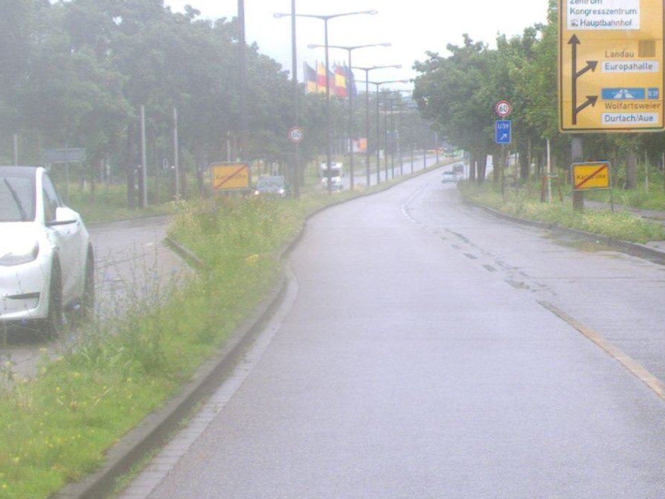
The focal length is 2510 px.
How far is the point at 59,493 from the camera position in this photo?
10563 mm

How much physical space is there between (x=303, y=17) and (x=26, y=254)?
133 ft

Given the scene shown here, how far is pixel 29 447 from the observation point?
11.5m

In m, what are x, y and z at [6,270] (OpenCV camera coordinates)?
(-2.89, 0.18, 22.48)

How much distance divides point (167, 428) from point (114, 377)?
154cm

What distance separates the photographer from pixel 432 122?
229ft

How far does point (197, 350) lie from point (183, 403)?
3.40 m

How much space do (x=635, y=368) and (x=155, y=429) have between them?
6446 millimetres

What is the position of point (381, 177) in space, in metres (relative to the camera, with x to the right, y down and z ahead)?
(1.23, -1.79, 63.10)

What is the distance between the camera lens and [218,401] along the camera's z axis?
15615 millimetres

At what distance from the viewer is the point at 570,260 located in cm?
6911

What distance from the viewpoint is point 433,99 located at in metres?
69.7

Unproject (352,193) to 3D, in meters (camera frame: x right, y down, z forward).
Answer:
(0.49, -1.41, 63.35)

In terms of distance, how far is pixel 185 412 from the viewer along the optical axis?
1450 centimetres

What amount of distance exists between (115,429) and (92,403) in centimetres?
106

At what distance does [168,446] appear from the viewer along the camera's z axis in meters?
13.1

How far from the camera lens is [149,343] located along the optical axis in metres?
16.0
